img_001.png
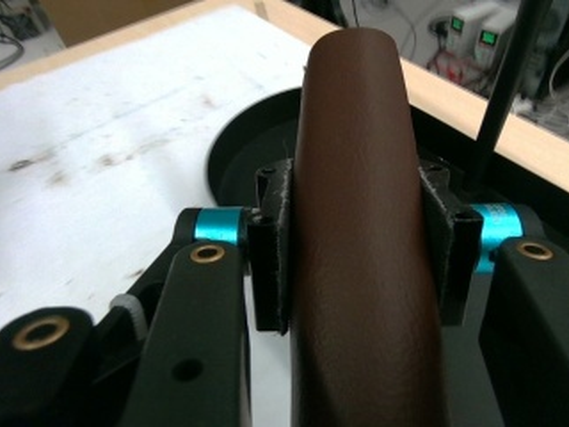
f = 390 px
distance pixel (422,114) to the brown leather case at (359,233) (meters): 0.196
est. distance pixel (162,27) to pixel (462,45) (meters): 1.307
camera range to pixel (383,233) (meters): 0.091
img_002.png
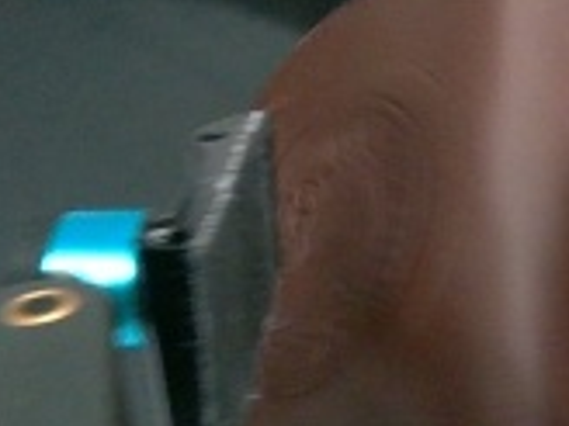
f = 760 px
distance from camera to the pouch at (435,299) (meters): 0.093
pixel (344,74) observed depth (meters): 0.124
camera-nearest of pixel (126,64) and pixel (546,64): pixel (546,64)
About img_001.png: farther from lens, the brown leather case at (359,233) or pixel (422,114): pixel (422,114)
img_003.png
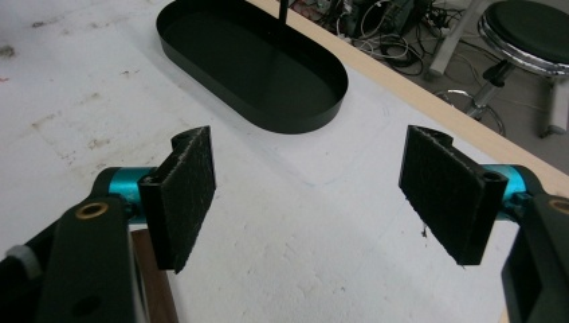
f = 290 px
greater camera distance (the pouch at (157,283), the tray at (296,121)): tray
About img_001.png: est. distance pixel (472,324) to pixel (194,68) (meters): 0.363
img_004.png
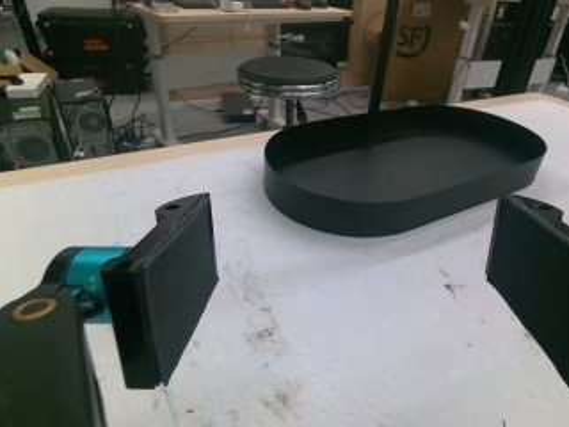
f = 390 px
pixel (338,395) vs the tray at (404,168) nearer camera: pixel (338,395)
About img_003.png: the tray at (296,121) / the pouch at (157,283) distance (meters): 0.206
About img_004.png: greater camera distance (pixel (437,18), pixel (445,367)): pixel (437,18)
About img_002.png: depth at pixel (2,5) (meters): 0.230
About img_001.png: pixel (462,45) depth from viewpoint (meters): 1.417
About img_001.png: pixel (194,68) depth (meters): 0.417
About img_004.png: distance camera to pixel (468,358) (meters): 0.185
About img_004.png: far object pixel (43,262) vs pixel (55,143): pixel (55,143)
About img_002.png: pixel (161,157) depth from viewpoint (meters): 0.196
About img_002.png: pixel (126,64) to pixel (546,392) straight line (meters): 0.163
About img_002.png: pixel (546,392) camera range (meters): 0.082
